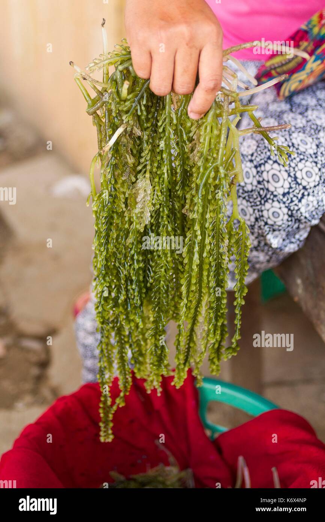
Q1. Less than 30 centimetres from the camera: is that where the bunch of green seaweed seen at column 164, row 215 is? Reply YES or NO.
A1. NO.

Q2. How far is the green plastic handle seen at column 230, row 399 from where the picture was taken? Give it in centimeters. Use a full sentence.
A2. The depth of the green plastic handle seen at column 230, row 399 is 87.2 centimetres.

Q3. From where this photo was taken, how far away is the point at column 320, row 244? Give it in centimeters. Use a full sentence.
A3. The distance between the lens and the point at column 320, row 244 is 76.3 centimetres.

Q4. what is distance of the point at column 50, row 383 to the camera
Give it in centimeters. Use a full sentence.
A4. Relative to the camera, the point at column 50, row 383 sits at a depth of 117.8 centimetres.

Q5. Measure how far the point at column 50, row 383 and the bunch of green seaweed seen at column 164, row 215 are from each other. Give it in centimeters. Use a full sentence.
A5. The actual distance between the point at column 50, row 383 and the bunch of green seaweed seen at column 164, row 215 is close to 61.8 centimetres.

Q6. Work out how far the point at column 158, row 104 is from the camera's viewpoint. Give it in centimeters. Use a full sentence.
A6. The point at column 158, row 104 has a depth from the camera of 62.2 centimetres.

